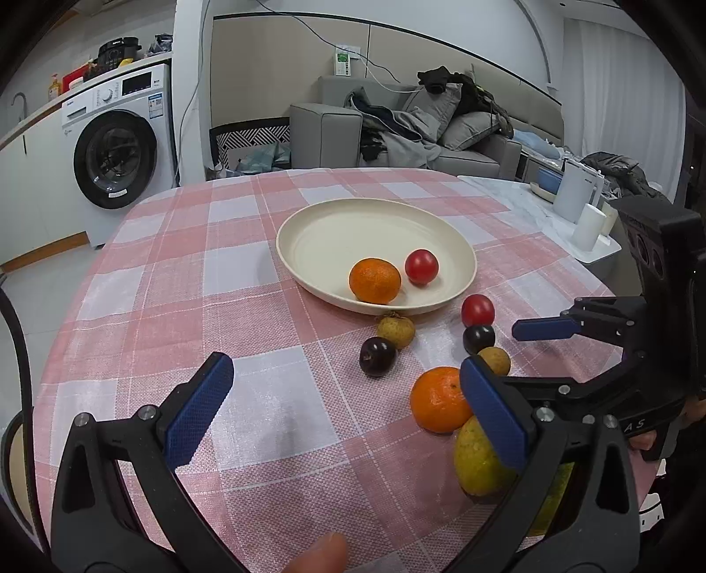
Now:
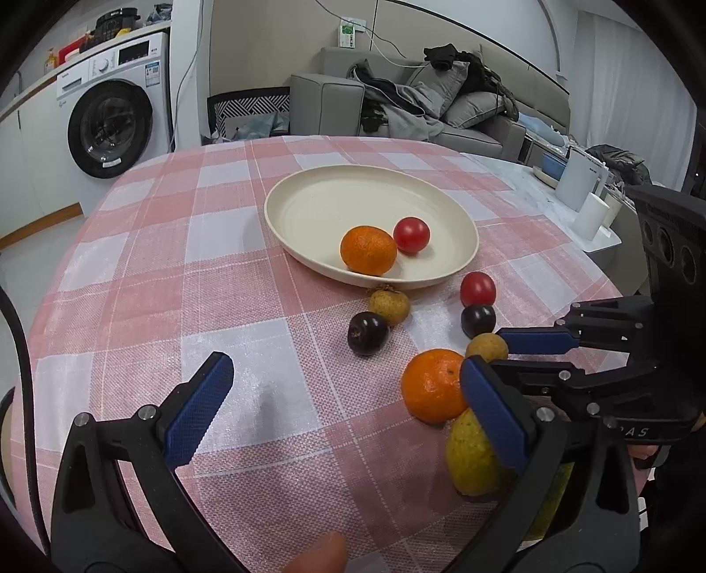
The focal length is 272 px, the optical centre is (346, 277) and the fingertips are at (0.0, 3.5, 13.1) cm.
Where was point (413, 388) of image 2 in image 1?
[421, 403]
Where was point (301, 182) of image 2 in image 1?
[309, 217]
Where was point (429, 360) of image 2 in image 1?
[435, 376]
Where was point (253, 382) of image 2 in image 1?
[275, 404]
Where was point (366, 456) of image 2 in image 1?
[380, 466]
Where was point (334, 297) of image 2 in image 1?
[345, 325]
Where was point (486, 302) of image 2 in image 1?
[486, 322]
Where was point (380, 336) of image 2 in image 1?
[389, 359]
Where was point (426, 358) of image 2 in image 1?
[431, 375]
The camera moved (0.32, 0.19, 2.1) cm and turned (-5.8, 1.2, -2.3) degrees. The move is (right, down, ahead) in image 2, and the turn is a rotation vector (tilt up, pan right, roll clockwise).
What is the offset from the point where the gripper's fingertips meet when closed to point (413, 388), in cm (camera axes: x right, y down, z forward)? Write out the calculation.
Match in image 1: (421, 403)
Lens distortion: too large to triangulate
Estimated depth ≈ 15.3 cm
Right of the camera ≈ 4.1 cm
Down from the camera ≈ 6.8 cm
Offset = (right, down, depth) - fingertips = (4.1, 6.8, 15.3) - (0.0, 3.5, 13.1) = (4.1, 3.3, 2.2) cm
Would closing now pinch that exact spot? no
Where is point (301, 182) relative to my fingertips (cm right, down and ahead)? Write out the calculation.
Match in image 1: (309, 217)
Lens distortion: small
Corrected for the turn = (309, 217) rotated by (5.8, -1.2, 2.3) degrees = (305, 186)
Disparity in x = 305 - 301 = 4 px, too small to triangulate
Estimated depth ≈ 32.8 cm
Right of the camera ≈ -5.7 cm
Down from the camera ≈ -12.1 cm
Offset = (right, down, depth) - fingertips = (-5.7, -12.1, 32.8) - (0.0, 3.5, 13.1) = (-5.7, -15.6, 19.7) cm
Would closing now pinch that exact spot? no
